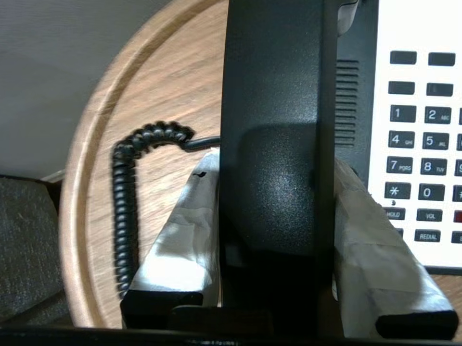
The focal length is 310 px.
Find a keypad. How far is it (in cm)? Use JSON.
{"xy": [435, 141], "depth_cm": 18.1}
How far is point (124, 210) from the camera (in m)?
0.23
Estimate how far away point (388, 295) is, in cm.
6.1
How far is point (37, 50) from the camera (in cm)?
35.6
